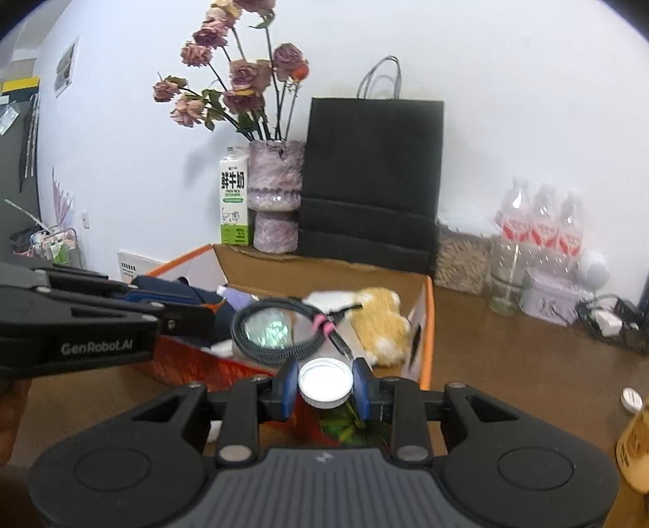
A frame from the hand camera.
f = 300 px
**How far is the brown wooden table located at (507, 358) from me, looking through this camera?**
roughly 0.330 meters

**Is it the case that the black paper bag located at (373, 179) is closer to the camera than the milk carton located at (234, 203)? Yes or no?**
yes

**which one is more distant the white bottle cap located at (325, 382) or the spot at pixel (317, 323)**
the spot at pixel (317, 323)

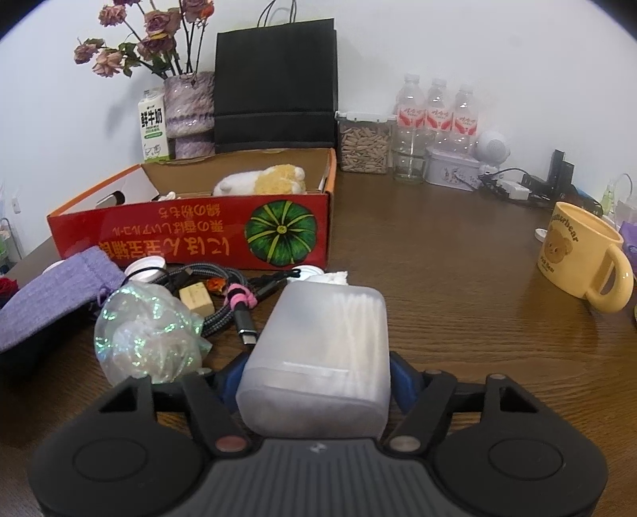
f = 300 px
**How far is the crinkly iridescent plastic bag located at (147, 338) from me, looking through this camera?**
roughly 0.126 meters

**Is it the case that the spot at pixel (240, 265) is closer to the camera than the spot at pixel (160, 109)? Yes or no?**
yes

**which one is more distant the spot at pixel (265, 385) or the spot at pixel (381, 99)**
the spot at pixel (381, 99)

